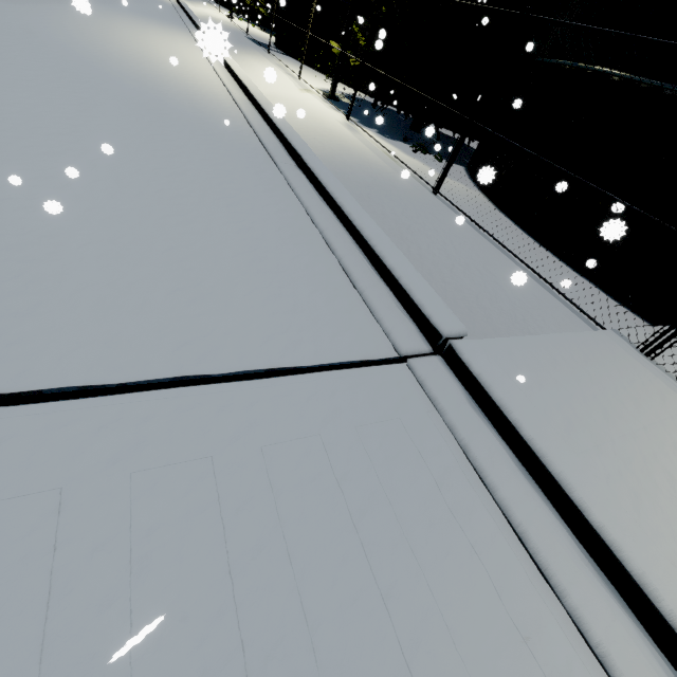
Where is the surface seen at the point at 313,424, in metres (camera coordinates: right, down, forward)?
(-0.18, 0.61, 2.40)

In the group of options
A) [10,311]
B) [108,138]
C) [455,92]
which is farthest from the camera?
[455,92]

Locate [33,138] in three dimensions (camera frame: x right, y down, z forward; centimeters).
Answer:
(-359, -236, 398)

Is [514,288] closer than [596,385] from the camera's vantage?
No

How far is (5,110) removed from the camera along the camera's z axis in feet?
13.9

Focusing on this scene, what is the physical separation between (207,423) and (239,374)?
0.49 meters

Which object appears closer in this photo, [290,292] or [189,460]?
[189,460]

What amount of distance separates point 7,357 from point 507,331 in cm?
474

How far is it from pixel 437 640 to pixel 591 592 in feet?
3.64

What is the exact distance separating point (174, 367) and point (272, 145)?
18.6 ft

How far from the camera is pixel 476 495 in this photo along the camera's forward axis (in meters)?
2.40

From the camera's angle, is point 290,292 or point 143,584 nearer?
point 143,584

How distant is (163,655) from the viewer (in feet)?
4.50

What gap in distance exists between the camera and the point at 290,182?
5.40m

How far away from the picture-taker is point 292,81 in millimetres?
13039

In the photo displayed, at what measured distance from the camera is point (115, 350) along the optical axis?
231 cm

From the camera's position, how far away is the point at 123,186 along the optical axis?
12.6 ft

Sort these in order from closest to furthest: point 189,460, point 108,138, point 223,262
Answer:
point 189,460 < point 223,262 < point 108,138

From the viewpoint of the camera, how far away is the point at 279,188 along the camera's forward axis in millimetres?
5254

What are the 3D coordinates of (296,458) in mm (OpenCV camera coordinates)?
(-268, 769, 2168)

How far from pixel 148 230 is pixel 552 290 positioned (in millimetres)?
5841

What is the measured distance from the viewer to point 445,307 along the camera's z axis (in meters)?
3.63

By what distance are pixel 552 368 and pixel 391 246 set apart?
225cm
